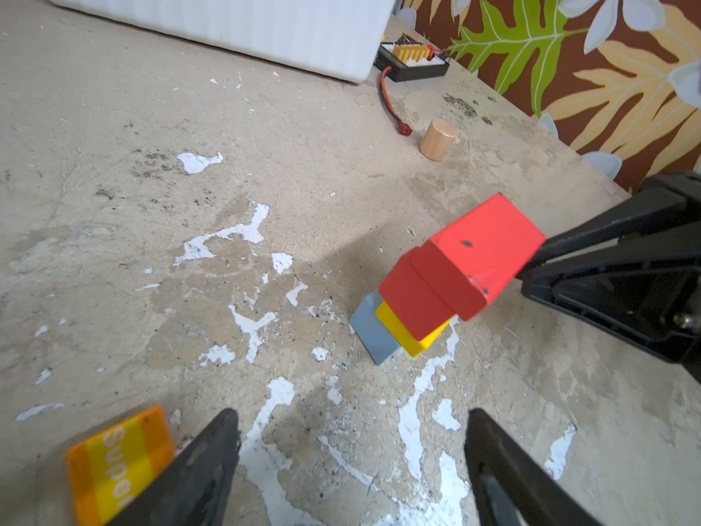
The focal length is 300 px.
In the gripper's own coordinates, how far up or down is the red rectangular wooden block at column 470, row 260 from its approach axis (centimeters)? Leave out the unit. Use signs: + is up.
4.0
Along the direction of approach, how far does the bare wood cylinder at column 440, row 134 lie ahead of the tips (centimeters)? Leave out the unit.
25.9
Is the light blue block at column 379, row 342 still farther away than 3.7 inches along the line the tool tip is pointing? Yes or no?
No
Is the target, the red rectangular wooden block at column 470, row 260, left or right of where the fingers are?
right
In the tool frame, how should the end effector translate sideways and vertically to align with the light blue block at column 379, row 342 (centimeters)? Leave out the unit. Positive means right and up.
(1.6, -2.1)
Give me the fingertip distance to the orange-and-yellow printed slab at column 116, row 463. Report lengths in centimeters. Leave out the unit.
8.5
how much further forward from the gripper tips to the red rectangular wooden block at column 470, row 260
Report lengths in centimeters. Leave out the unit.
3.3
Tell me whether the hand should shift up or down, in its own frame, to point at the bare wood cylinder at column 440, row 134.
up
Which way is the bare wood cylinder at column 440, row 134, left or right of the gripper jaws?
right
